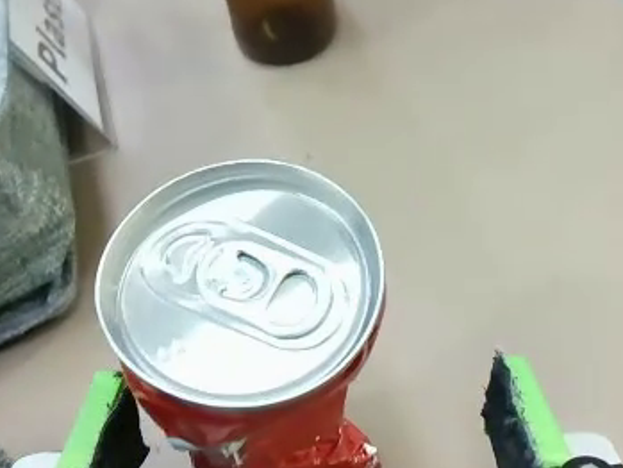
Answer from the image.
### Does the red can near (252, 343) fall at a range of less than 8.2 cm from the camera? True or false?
false

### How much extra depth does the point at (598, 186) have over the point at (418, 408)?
Something like 4.0 cm.

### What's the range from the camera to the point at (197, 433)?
Close to 11.4 cm.

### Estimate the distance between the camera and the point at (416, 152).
About 27.9 cm from the camera.

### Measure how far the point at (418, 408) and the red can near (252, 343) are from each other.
Around 12.8 cm.

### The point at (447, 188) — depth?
About 26.7 cm from the camera.

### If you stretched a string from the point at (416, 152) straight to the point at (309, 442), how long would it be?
It comes to 16.6 cm.

